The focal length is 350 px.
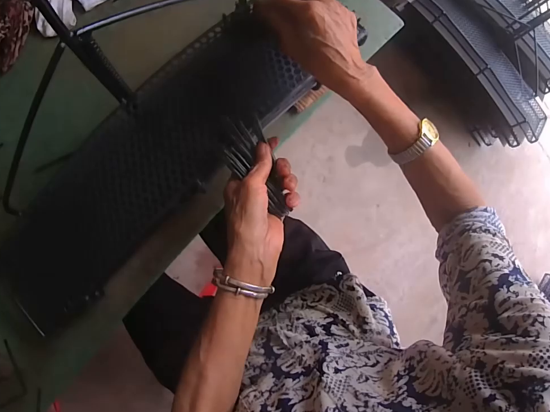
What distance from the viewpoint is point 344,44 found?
319 mm

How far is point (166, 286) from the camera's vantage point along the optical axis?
0.611 meters

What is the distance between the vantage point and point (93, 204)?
39.1 cm

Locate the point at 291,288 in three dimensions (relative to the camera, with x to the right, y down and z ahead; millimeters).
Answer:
(24, 128, 522)

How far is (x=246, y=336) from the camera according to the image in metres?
0.335

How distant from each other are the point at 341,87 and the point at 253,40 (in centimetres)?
15.7

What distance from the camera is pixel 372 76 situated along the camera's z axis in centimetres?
33.1

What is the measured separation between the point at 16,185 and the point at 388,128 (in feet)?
1.532

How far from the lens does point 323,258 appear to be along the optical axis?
1.732ft

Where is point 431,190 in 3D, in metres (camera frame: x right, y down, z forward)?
(0.180, -0.018, 0.370)

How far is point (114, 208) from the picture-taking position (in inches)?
15.29

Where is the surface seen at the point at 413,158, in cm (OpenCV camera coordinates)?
(15.2, -5.2, 35.7)

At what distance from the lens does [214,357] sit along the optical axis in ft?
1.053

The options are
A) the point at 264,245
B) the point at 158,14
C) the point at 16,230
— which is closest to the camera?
the point at 264,245

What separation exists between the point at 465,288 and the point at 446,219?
11.3 centimetres

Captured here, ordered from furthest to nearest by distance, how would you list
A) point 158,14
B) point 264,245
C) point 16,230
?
1. point 158,14
2. point 16,230
3. point 264,245

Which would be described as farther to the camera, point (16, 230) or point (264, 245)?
point (16, 230)

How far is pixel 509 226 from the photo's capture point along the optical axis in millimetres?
1329

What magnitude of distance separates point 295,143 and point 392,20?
64.9 centimetres

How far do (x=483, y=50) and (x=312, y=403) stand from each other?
1.120 m

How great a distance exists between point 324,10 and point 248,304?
30.4 centimetres
